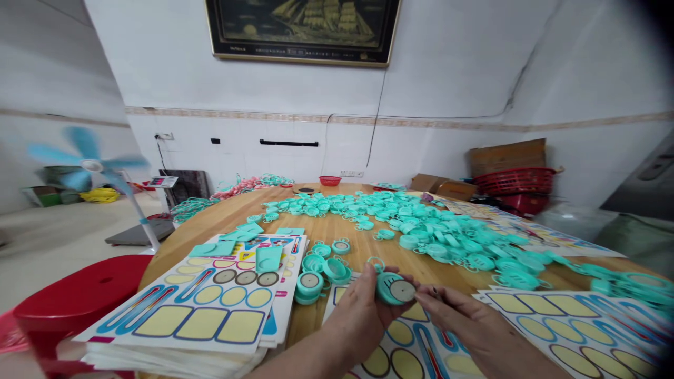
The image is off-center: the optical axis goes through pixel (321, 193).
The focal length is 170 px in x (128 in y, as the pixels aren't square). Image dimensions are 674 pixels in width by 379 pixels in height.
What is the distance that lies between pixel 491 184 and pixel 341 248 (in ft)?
6.258

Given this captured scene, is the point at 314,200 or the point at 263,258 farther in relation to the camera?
the point at 314,200

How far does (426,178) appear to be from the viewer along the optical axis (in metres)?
1.672

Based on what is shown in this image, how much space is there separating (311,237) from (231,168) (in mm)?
1495

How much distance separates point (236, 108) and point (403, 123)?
149.6cm

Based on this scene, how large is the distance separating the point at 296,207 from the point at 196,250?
14.52 inches

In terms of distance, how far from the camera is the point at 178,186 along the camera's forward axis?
1766mm

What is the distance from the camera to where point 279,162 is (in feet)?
5.362

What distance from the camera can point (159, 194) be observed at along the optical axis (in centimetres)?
178.1

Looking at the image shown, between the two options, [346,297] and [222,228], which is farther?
[222,228]

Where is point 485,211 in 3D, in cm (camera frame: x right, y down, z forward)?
(80.3, 11.7, 80.8)

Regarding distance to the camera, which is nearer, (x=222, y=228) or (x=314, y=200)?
(x=222, y=228)

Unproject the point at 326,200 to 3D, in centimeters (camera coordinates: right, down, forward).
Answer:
(2.1, 4.0, 72.2)

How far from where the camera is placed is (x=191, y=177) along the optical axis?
1.716 metres

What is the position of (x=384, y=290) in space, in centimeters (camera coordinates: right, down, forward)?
(8.3, 16.8, 21.6)

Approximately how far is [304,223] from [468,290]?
44.4cm

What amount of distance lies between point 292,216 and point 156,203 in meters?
2.172

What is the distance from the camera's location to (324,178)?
1149 mm

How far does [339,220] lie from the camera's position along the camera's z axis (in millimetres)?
609

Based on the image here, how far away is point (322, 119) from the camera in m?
1.488

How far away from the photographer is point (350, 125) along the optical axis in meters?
1.515

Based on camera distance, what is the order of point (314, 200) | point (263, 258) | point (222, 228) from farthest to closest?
point (314, 200) → point (222, 228) → point (263, 258)

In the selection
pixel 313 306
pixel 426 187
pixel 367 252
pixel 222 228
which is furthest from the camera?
pixel 426 187
